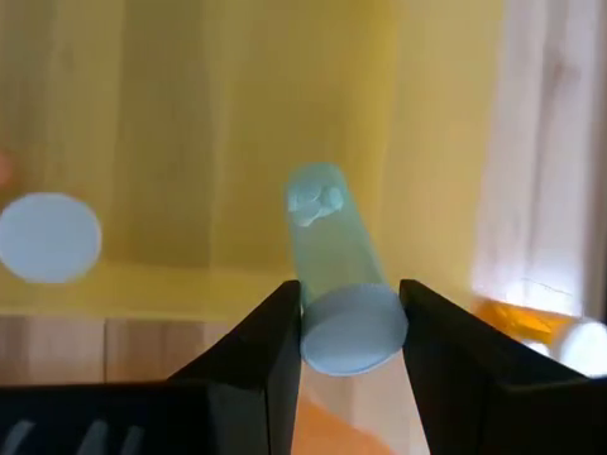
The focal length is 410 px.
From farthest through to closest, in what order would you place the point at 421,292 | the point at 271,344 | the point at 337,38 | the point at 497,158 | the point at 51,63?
the point at 497,158 → the point at 337,38 → the point at 51,63 → the point at 421,292 → the point at 271,344

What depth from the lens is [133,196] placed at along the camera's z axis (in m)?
0.18

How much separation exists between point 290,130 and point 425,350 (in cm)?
15.2

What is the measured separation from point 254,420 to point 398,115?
211 mm

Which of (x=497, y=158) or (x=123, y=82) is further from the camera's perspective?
(x=497, y=158)

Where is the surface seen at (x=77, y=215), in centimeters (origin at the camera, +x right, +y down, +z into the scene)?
(-6.6, -0.4, 12.2)

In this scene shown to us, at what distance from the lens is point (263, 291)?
211mm

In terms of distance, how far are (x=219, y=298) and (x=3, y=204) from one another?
97mm

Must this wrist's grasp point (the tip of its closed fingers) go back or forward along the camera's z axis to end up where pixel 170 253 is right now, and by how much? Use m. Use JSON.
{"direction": "forward", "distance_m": 0.084}

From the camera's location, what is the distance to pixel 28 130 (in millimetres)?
168

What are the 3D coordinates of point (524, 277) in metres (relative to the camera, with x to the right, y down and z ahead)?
(0.156, 0.035, 0.284)

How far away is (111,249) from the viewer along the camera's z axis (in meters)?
0.18

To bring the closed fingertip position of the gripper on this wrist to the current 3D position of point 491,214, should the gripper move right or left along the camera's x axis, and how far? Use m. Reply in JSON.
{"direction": "right", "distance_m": 0.110}

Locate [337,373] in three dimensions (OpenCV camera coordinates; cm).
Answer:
(0.8, 3.4, 9.7)

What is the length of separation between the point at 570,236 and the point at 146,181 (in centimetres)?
29.6

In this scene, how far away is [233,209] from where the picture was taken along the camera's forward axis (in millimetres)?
202

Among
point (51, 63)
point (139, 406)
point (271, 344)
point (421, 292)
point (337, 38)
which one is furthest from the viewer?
point (337, 38)

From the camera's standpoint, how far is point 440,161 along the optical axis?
0.820 feet

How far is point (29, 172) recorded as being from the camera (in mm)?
169

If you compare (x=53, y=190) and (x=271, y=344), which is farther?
(x=53, y=190)

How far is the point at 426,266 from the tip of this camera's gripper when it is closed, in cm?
15.5

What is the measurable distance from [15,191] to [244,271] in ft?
0.33

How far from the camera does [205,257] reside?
199 millimetres

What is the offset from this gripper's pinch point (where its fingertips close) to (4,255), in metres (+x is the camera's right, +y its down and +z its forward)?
(-0.096, -0.011, 0.006)

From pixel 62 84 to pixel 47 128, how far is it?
0.02 metres

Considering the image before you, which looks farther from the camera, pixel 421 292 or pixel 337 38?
pixel 337 38

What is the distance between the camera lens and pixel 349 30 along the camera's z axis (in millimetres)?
220
